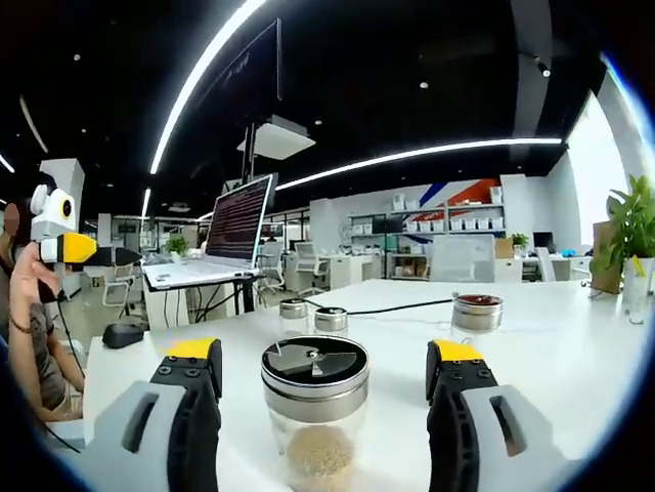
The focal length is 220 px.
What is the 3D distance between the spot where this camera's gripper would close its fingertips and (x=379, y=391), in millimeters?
160

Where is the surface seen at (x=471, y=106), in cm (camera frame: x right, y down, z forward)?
(201.2, -192.6, 200.4)

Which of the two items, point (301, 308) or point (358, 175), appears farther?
point (358, 175)

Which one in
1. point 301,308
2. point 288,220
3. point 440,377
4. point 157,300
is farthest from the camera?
point 288,220

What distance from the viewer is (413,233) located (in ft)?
15.787

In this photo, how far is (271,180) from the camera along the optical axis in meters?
0.529

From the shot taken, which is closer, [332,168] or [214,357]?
[214,357]

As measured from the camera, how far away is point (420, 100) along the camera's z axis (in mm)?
2202

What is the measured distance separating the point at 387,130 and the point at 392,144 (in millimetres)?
467

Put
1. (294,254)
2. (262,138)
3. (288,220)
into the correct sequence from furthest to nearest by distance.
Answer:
(288,220)
(294,254)
(262,138)

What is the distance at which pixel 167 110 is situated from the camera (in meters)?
1.864

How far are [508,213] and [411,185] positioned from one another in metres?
2.505

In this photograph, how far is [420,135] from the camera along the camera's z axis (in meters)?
3.123

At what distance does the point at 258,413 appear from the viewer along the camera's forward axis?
0.171 meters

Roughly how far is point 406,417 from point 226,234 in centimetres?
63.0

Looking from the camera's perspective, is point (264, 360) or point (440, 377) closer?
point (440, 377)

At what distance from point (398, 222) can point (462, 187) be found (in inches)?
84.10

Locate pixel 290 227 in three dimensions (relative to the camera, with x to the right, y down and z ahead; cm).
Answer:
(-98.5, -50.7, 590.0)

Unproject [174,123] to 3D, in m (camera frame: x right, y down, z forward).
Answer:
(-1.942, -1.564, 1.930)

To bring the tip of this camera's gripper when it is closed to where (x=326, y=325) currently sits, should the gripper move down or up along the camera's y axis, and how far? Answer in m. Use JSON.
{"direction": "down", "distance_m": 0.049}

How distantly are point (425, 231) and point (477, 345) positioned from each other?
4.999m

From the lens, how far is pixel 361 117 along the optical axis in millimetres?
2777

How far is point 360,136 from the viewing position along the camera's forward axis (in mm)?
3353

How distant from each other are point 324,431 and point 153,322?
6.547 ft

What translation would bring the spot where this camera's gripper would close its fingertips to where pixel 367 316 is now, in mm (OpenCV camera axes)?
(97, 127, 402)

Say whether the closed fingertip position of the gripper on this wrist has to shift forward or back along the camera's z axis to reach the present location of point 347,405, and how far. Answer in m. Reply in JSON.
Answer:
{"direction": "back", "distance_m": 0.049}

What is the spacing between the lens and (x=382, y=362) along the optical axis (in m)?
0.289
